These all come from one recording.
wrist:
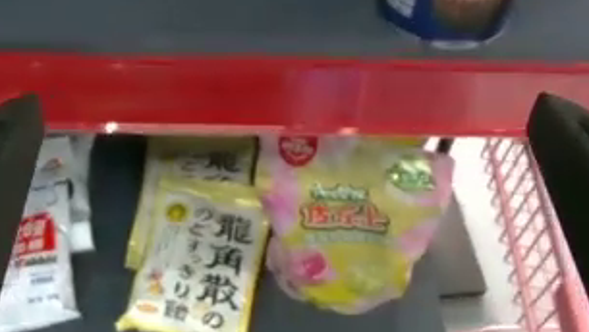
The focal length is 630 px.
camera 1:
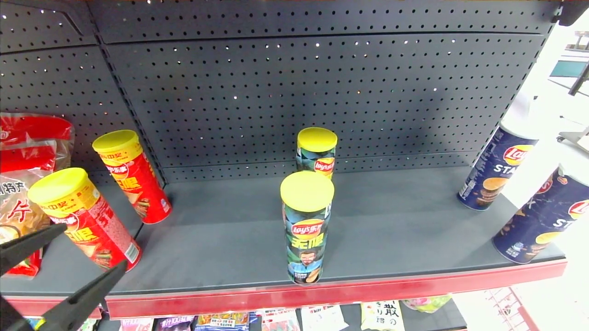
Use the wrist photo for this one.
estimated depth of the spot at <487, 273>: 1395 millimetres.
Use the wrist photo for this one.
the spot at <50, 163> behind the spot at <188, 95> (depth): 423 millimetres.
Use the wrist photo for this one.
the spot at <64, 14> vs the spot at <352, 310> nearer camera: The spot at <64, 14>.
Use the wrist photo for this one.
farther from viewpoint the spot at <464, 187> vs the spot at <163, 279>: The spot at <464, 187>.
